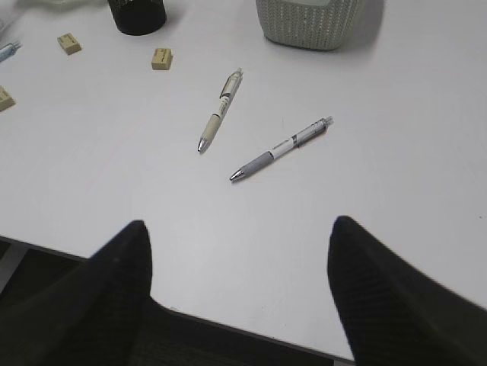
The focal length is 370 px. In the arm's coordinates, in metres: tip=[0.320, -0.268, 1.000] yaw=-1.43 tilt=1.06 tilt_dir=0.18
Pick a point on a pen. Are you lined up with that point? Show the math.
Pen: at (318, 127)
Going straight down, the gripper lands at: (256, 363)
Error right in the picture ≈ 0.080 m
Error up in the picture ≈ 0.234 m
Picture right, in the arm's axes = (cos(yaw), sin(yaw)) = (cos(-1.43), sin(-1.43)) = (0.140, -0.990)
Picture up, in the arm's axes = (-sin(yaw), cos(yaw)) = (0.990, 0.140)
Move = error right * picture right + error up * picture up = 0.080 * (0.140, -0.990) + 0.234 * (0.990, 0.140) = (0.243, -0.046) m
Goal = tip + move = (0.320, -0.268) + (0.243, -0.046) = (0.563, -0.314) m
Distance to move = sqrt(0.243^2 + (-0.046)^2) = 0.247 m
Lined up (within 0.02 m)? 0.247 >= 0.02, so no
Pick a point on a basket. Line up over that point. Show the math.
Basket: at (316, 24)
Going straight down, the gripper lands at: (256, 363)
Error right in the picture ≈ 0.091 m
Error up in the picture ≈ 0.373 m
Picture right, in the arm's axes = (cos(yaw), sin(yaw)) = (cos(-1.43), sin(-1.43)) = (0.140, -0.990)
Picture up, in the arm's axes = (-sin(yaw), cos(yaw)) = (0.990, 0.140)
Move = error right * picture right + error up * picture up = 0.091 * (0.140, -0.990) + 0.373 * (0.990, 0.140) = (0.382, -0.038) m
Goal = tip + move = (0.320, -0.268) + (0.382, -0.038) = (0.702, -0.306) m
Distance to move = sqrt(0.382^2 + (-0.038)^2) = 0.384 m
Lined up to begin with (within 0.02 m)? 0.384 >= 0.02, so no
